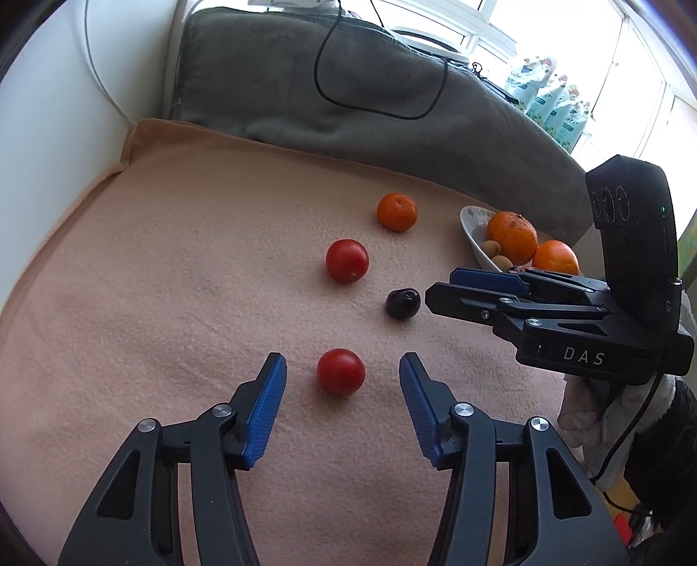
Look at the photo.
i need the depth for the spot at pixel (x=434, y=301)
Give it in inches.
About 5.8 inches from the camera.
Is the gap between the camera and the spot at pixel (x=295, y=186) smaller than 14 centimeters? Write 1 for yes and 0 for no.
0
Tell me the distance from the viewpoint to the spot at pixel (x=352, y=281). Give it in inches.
The spot at pixel (x=352, y=281) sits about 7.6 inches away.
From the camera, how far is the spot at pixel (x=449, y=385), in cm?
I'd estimate 15.6 centimeters.
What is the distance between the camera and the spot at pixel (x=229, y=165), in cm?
The camera is 25.9 centimeters from the spot at pixel (x=229, y=165).
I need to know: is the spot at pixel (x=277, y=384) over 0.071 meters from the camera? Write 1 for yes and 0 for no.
1
